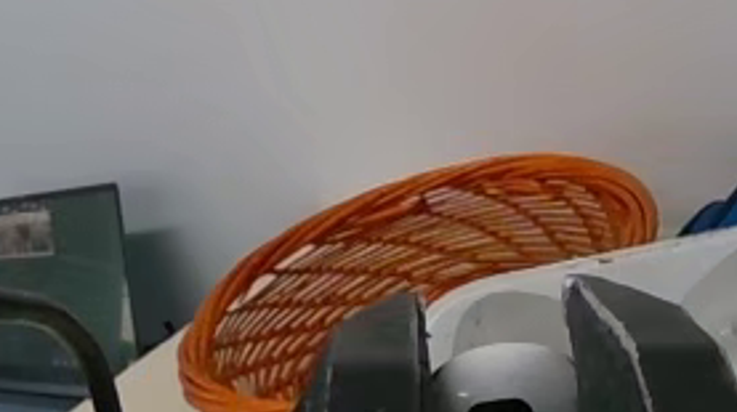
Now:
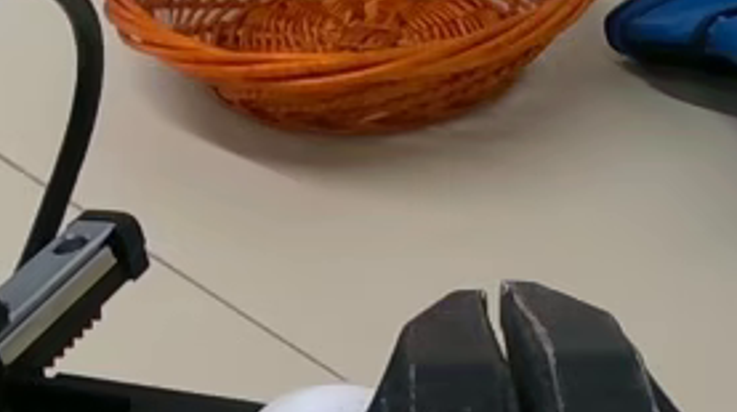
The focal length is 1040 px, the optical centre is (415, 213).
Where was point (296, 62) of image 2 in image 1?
hidden
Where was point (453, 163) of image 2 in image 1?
out of view
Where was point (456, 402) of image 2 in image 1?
on the gripper
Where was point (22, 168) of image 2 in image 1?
out of view
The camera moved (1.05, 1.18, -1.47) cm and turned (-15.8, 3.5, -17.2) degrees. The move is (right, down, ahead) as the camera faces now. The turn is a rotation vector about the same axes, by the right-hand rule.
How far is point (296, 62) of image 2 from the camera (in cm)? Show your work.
Same point in image 1: hidden, so can't triangulate
Depth ≈ 52.3 cm
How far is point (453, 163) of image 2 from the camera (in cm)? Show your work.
Same point in image 1: out of view, so can't triangulate
Depth ≈ 56.2 cm
